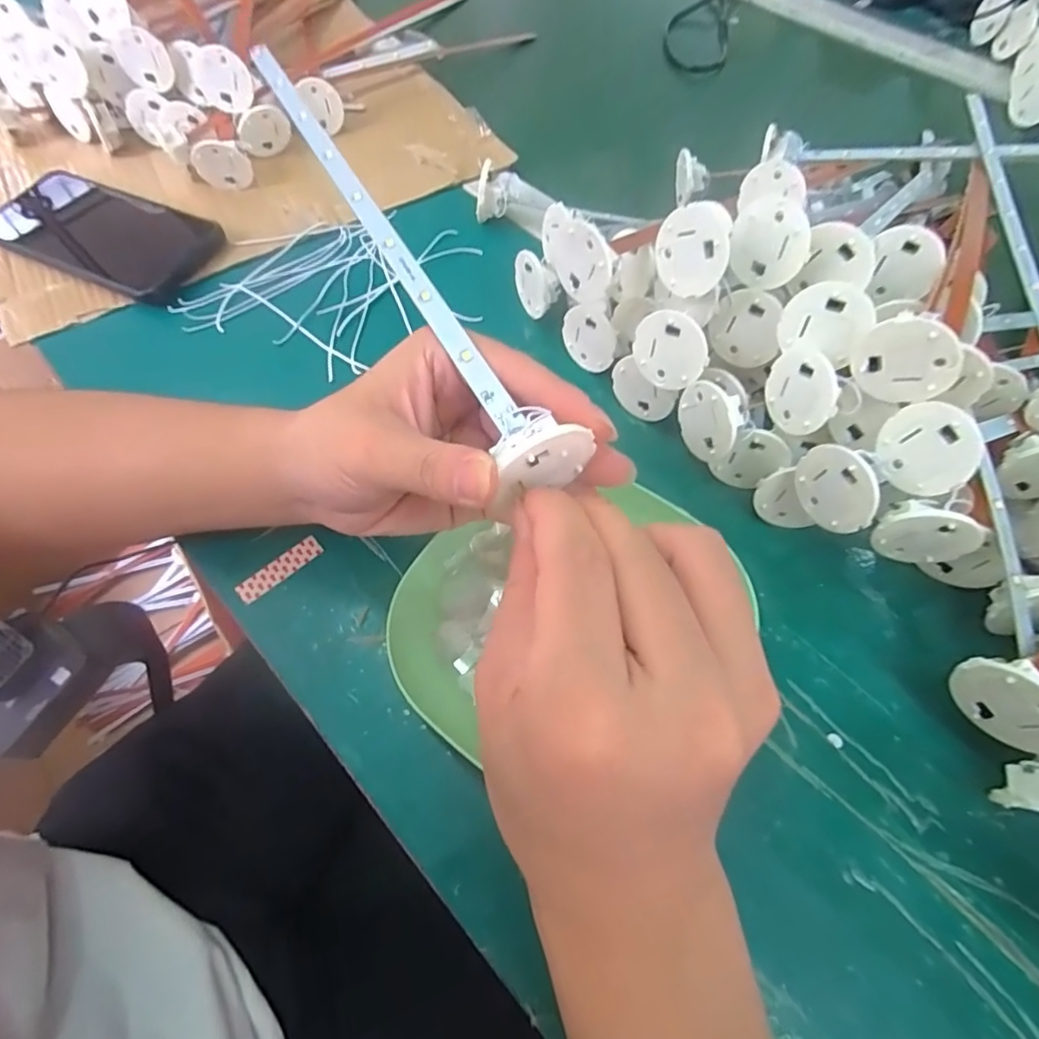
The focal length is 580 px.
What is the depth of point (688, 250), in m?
0.266
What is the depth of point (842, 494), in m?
0.250
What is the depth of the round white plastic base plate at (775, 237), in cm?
27.2
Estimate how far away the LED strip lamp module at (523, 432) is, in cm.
23.2
